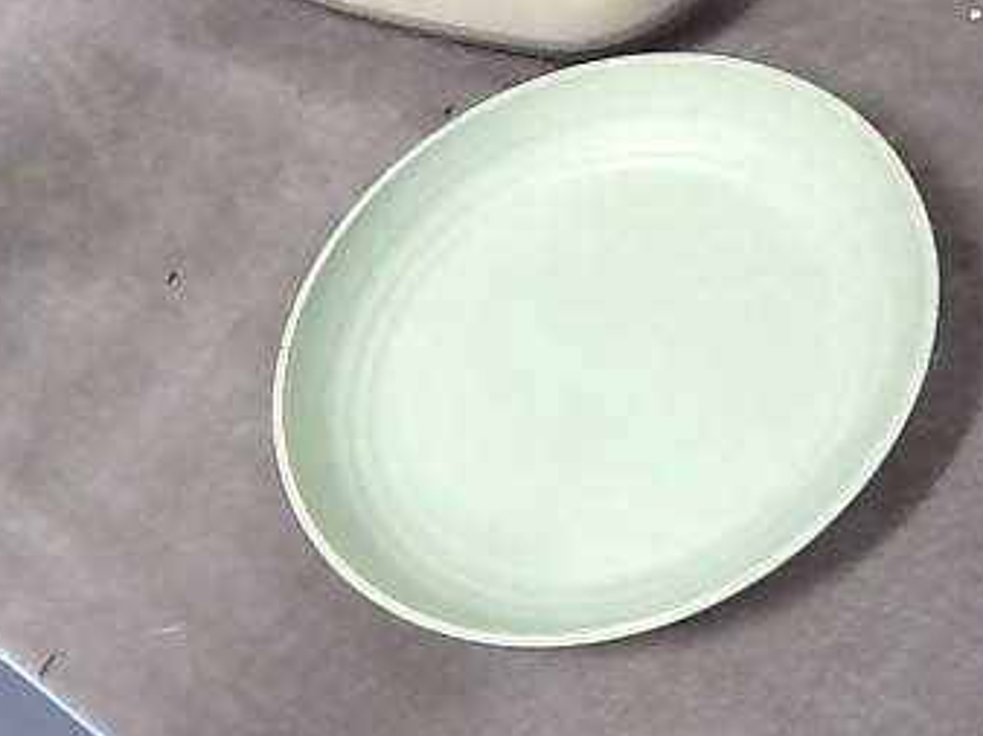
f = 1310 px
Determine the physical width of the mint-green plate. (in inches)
7.7 inches
